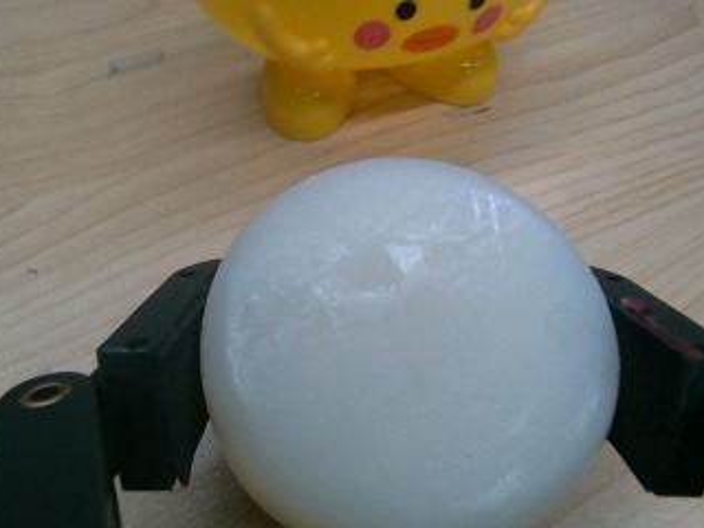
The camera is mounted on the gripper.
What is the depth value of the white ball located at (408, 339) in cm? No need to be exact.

Estimated at 7cm.

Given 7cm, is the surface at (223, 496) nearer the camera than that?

No

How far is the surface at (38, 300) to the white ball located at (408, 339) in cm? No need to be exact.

Looks like 11cm.

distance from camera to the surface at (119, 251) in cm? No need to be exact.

About 13cm.

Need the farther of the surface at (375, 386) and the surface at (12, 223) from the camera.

Probably the surface at (12, 223).

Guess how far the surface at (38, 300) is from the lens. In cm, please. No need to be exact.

The surface at (38, 300) sits about 12cm away.

